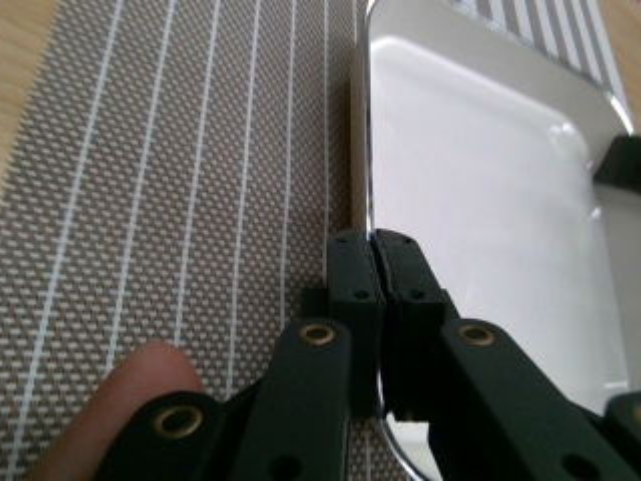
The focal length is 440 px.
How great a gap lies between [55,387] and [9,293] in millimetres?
21

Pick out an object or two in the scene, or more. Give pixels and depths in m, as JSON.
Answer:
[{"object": "tray", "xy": [485, 201], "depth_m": 0.166}]

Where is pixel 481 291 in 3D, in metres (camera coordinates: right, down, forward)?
(0.056, 0.018, 0.149)

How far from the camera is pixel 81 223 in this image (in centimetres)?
9.6

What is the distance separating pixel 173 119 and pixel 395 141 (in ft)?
0.24

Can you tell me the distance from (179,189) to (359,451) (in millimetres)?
75

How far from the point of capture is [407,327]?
0.249 feet

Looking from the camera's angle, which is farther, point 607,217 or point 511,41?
point 607,217

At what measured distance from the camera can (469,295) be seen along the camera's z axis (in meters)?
0.14

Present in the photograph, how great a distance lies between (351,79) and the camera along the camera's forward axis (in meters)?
0.15

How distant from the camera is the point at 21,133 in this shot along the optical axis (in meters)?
0.10

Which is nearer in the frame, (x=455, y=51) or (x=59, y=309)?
(x=59, y=309)

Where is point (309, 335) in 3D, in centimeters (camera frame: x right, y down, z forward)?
(-0.2, 1.5, 7.0)

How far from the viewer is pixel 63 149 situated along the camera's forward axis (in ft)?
0.32

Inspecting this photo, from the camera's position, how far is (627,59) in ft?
1.00

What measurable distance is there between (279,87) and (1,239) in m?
0.08

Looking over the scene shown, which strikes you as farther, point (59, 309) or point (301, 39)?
point (301, 39)

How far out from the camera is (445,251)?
0.475ft
